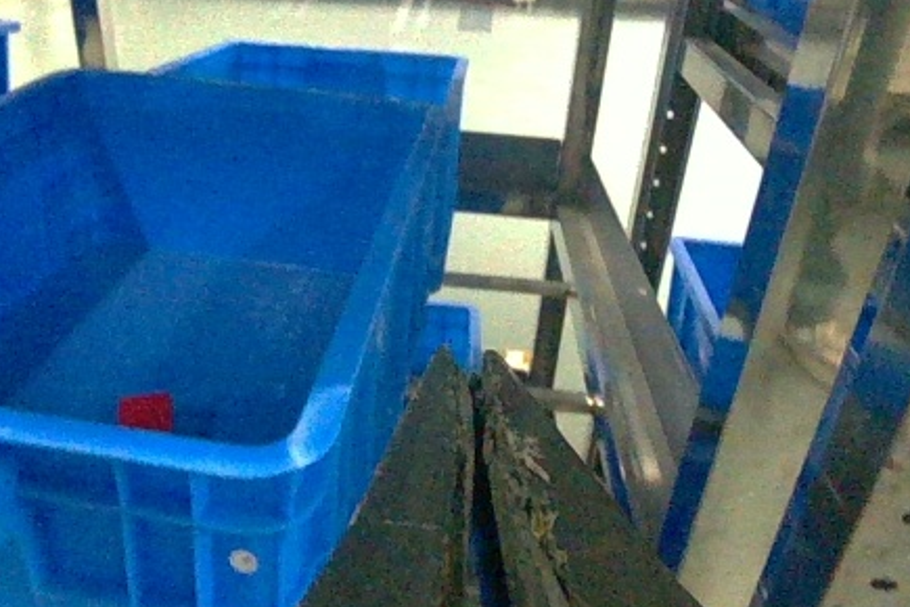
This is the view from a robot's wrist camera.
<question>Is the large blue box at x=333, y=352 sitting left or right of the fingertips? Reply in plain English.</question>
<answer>To grasp the large blue box at x=333, y=352, the jaws have to slide left.</answer>
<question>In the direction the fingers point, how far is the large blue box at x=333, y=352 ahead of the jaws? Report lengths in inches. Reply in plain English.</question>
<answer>The forward distance from the fingertips along the tool axis to the large blue box at x=333, y=352 is 7.0in.</answer>
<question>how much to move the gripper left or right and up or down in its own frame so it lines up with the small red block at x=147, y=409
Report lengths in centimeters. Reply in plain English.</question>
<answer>In the gripper frame, pointing the fingers straight at the small red block at x=147, y=409 calls for a shift of 15.7cm to the left and 30.2cm down.</answer>
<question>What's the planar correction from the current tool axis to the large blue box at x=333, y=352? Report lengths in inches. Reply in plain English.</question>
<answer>In the gripper frame, pointing the fingers straight at the large blue box at x=333, y=352 calls for a shift of 1.3in to the left and 6.0in down.</answer>
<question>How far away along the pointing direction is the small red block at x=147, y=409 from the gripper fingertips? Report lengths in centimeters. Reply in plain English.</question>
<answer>In the pointing direction, the distance still to close between the jaws and the small red block at x=147, y=409 is 29.4cm.</answer>
